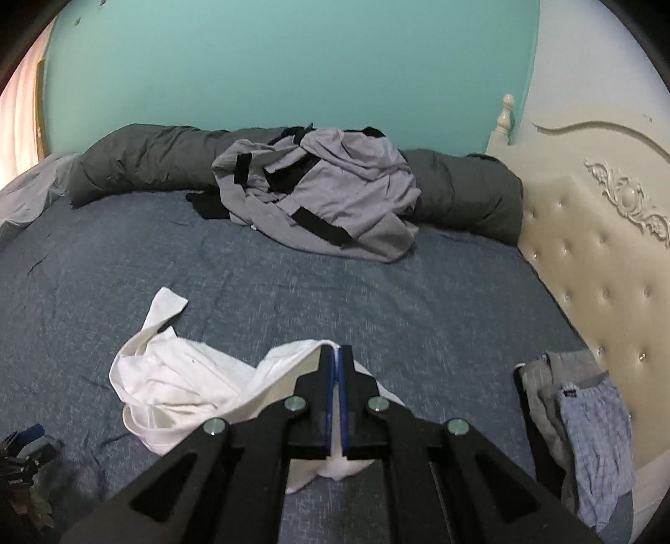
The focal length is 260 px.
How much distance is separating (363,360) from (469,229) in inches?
24.26

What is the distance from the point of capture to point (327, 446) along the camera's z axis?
0.064m

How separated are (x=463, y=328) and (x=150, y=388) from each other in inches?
21.03

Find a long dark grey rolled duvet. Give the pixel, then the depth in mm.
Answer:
(138,159), 616 mm

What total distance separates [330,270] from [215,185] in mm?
478

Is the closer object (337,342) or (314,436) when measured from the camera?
(314,436)

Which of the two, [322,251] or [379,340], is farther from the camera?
[322,251]

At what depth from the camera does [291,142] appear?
0.668 m

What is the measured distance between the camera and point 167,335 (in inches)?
13.46

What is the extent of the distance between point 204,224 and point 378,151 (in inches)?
19.70

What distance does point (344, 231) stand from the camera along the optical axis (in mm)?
584

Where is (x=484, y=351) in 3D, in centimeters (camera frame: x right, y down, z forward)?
(28.9, 12.3, 42.2)

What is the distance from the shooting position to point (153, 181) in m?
0.653

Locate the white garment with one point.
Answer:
(176, 389)

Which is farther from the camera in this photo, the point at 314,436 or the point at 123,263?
the point at 123,263

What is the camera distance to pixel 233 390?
0.826 feet

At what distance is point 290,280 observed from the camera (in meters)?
0.499

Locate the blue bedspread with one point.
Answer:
(377, 293)

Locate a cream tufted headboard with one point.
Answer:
(595, 268)

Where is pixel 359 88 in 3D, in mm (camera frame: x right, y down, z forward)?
(101, -778, 782)

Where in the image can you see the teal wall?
(293, 63)

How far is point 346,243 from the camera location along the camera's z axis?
0.590 metres
